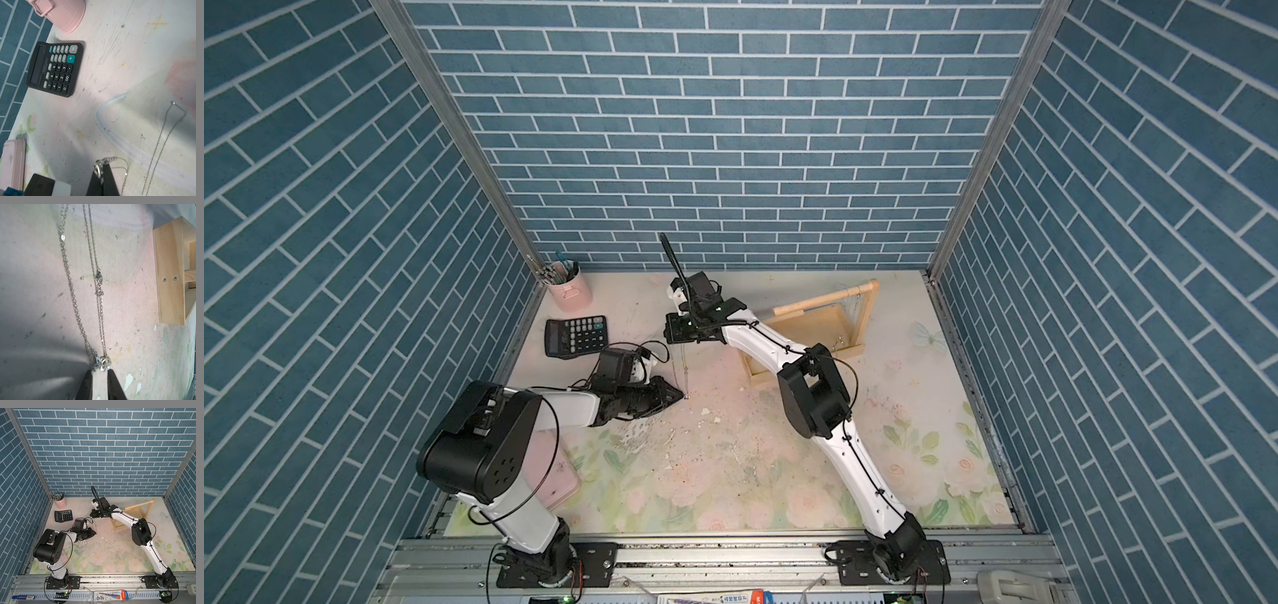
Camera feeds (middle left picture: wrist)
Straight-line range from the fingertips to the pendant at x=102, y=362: 0.5 in.
